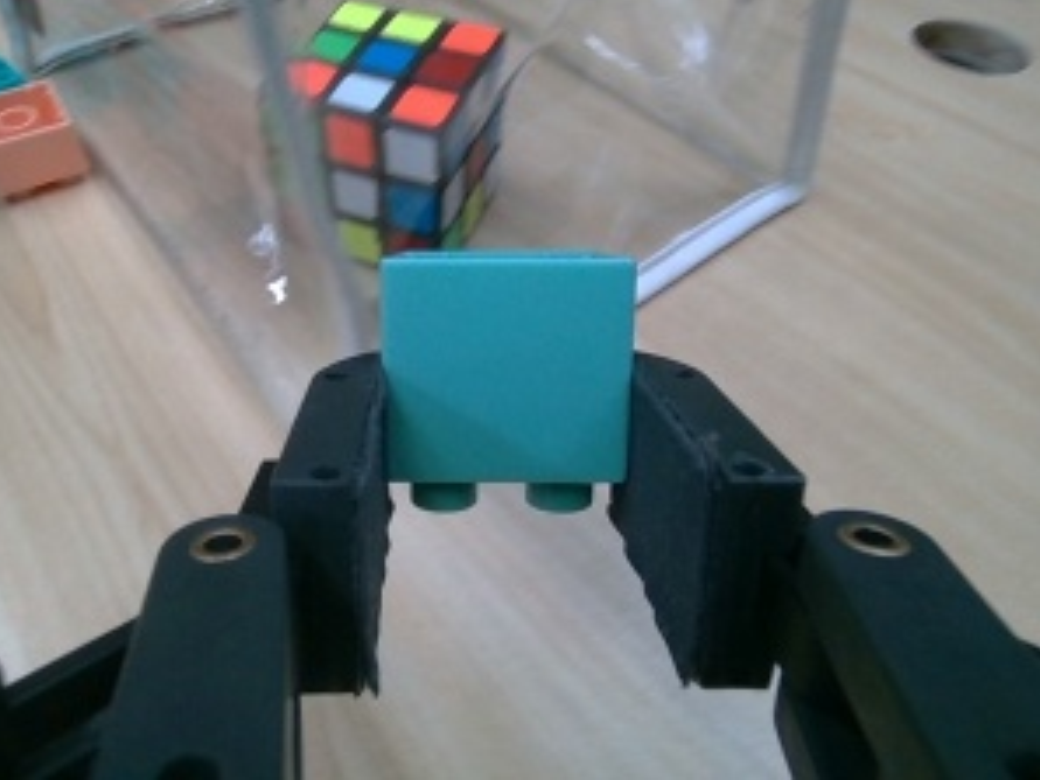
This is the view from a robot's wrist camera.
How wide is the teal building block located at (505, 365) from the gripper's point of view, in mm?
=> ~30 millimeters.
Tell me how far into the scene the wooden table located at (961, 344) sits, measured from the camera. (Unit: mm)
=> ~230 millimeters.
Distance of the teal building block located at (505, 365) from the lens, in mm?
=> ~93 millimeters.
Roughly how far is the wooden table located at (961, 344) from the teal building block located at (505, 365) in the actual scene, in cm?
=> ~20.3 centimeters.
